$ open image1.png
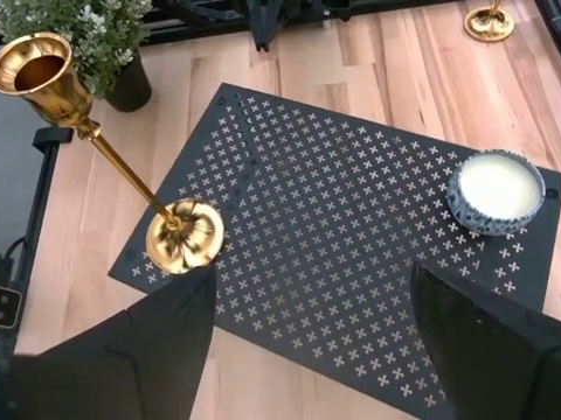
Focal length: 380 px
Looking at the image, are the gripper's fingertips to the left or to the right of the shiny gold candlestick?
right
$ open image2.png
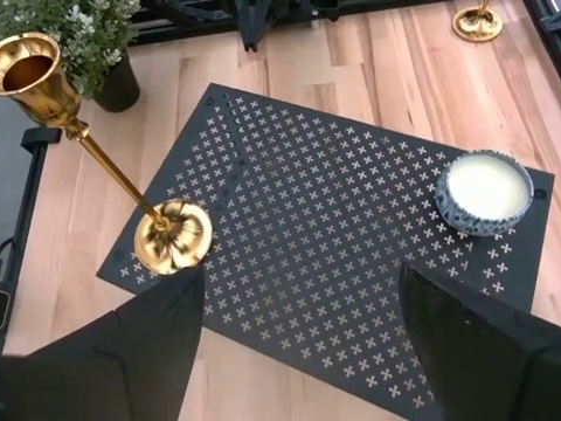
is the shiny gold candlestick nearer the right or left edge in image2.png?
left
